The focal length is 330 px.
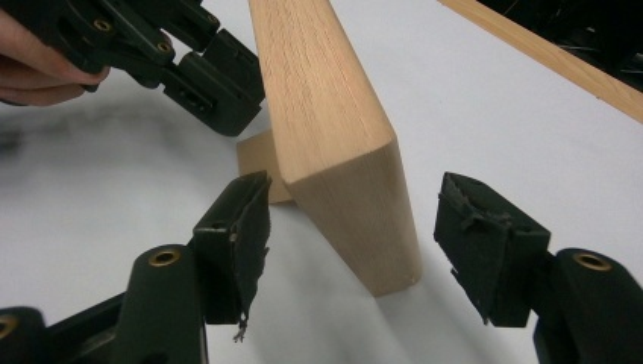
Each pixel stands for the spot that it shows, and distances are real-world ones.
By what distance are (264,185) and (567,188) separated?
0.24 m

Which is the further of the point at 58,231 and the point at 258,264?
the point at 58,231

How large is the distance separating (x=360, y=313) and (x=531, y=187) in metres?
0.15

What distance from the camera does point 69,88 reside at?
0.18m

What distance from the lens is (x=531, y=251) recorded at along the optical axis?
6.8 centimetres

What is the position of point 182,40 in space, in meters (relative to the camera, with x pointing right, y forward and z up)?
(-0.076, 0.180, 0.078)

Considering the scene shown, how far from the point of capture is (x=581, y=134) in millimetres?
269

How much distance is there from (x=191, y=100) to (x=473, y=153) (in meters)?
0.20

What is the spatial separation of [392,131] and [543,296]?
0.05m

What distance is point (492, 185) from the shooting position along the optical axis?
0.23 metres

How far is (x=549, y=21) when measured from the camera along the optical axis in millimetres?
1465

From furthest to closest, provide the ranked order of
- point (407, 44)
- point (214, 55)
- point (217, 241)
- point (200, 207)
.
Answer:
point (407, 44) → point (200, 207) → point (214, 55) → point (217, 241)

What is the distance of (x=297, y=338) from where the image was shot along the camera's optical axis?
6.25 inches

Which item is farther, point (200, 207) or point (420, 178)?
point (420, 178)

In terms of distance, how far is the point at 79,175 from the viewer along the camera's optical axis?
0.672ft

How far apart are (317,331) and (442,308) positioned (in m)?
0.07

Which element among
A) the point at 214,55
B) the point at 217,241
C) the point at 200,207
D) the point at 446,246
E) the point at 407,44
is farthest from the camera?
the point at 407,44

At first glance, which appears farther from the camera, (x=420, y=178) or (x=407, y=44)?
(x=407, y=44)

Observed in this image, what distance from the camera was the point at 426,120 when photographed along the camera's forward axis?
0.26 m

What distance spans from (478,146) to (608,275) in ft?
0.68

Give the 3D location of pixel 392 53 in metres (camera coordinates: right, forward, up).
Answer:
(0.069, 0.321, 0.125)

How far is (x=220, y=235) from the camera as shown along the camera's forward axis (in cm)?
6.7

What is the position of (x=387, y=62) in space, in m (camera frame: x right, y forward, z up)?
(0.063, 0.310, 0.112)
